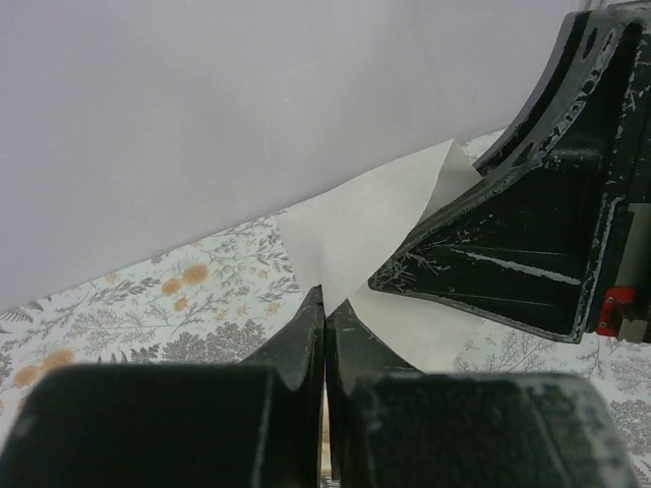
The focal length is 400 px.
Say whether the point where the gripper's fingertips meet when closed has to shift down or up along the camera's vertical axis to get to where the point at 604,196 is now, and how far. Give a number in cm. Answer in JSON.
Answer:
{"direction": "up", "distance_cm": 3.4}

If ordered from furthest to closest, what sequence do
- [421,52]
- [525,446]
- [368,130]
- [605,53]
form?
[368,130] > [421,52] > [605,53] > [525,446]

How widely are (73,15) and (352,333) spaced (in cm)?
47.6

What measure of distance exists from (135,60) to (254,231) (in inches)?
12.10

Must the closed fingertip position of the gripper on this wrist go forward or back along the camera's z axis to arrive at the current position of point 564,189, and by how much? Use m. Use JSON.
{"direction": "back", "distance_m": 0.022}

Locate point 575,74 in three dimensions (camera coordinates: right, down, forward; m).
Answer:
(0.075, -0.052, 0.121)

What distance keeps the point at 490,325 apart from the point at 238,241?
0.41m

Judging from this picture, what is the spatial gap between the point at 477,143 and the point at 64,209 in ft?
2.37

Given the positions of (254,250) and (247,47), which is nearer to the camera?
(247,47)

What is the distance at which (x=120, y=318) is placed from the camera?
1.904 feet

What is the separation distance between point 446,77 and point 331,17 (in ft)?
0.84

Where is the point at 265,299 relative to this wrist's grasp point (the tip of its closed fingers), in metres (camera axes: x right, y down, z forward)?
(-0.095, 0.061, 0.441)

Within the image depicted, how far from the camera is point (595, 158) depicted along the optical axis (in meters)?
0.12

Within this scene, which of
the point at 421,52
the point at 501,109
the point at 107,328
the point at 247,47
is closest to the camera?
the point at 247,47

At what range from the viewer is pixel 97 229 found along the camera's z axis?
1.880 feet

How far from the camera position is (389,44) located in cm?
58.6

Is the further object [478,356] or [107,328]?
[107,328]

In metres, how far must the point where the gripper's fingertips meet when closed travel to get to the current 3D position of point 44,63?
0.45

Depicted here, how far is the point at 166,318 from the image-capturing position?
1.896 feet

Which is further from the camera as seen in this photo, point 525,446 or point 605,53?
point 605,53

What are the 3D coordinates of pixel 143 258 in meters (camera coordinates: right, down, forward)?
(-0.306, 0.022, 0.648)

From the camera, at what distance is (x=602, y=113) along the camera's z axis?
0.11 metres

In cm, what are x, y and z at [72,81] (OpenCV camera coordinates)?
(-28.7, -18.1, 43.6)

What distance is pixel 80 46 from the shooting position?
41.8 centimetres

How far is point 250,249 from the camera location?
2.137 feet

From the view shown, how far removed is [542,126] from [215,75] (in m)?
0.47

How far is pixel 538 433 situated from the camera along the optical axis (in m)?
0.03
